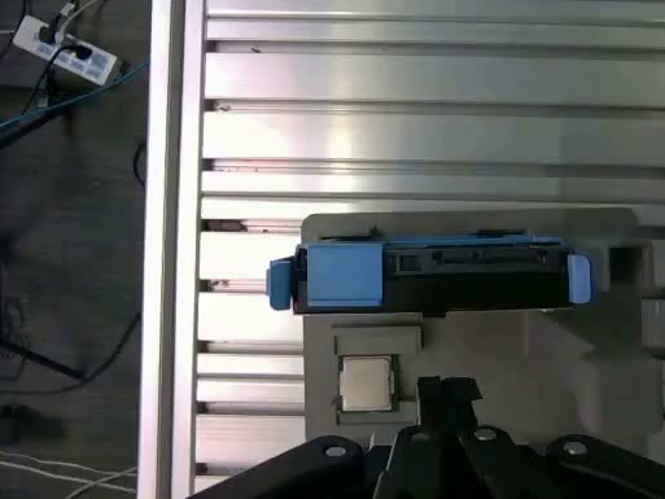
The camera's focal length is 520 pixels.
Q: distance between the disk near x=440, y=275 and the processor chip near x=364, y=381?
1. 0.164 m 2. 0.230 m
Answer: 1
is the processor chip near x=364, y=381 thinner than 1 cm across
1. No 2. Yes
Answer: 1
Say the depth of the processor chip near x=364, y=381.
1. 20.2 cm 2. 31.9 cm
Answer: 2
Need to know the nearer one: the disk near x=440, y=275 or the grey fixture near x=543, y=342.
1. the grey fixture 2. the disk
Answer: 2
